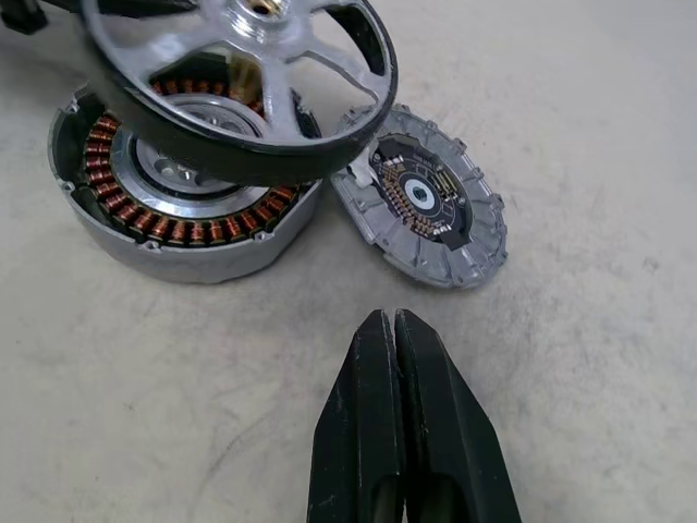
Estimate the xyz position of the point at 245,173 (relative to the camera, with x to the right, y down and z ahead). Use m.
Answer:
(-0.021, -0.018, 0.090)

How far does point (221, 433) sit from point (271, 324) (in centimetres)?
3.6

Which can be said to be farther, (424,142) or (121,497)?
(424,142)

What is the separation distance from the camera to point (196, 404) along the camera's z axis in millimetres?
124

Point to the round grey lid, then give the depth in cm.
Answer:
(424, 207), 16.9 cm

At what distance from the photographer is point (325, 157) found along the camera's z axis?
0.309 feet

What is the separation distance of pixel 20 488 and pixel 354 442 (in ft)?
0.31

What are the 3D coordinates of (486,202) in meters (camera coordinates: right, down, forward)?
(0.061, -0.025, 0.185)

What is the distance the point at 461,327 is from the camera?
6.42 inches

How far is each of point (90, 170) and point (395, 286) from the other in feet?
0.35

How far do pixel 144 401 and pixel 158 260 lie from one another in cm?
4.0

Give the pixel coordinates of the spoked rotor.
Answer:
(245,81)

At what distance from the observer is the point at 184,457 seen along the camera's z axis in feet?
0.38

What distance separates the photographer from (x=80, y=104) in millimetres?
134

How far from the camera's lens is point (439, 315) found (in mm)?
162

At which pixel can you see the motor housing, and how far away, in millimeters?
(179, 201), 130 millimeters

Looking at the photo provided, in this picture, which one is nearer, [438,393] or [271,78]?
[438,393]

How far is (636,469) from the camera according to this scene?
154 millimetres

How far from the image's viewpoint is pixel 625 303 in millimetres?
194

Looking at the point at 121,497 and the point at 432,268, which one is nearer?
the point at 121,497
